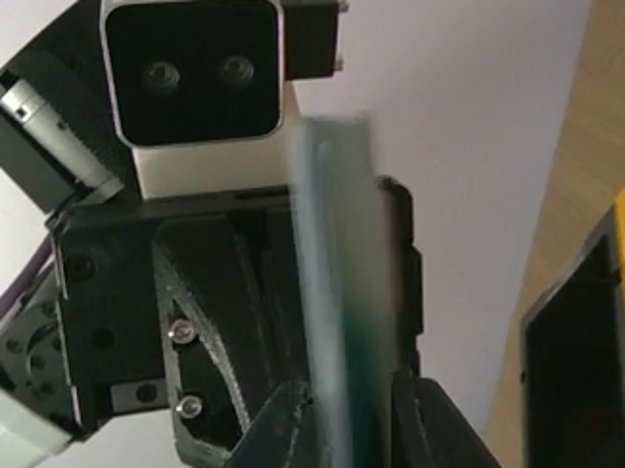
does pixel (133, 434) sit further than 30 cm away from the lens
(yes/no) Yes.
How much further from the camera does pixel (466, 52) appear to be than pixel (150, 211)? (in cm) 47.5
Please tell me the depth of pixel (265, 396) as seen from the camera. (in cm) 14.9
